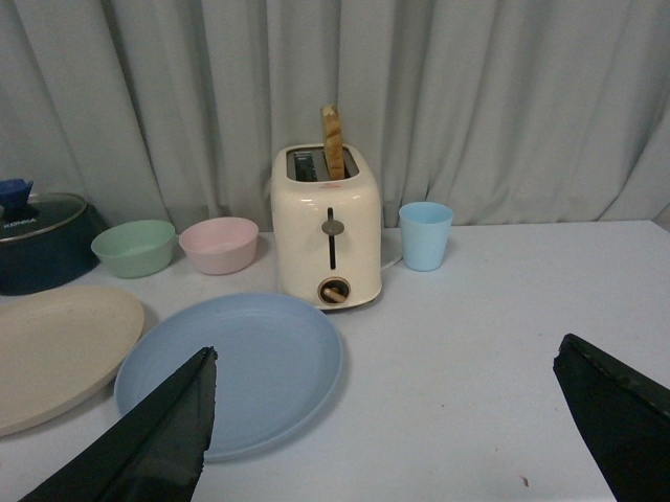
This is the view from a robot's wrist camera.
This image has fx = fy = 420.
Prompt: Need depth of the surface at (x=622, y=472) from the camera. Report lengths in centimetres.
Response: 8.0cm or so.

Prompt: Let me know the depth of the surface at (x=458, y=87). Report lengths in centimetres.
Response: About 58.6cm.

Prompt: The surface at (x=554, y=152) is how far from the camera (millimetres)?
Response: I'd say 656mm.

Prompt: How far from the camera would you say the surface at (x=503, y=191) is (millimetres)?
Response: Close to 693mm.

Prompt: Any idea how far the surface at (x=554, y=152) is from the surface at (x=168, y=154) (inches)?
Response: Approximately 23.9in.

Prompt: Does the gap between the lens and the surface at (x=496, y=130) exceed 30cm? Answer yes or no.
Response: yes

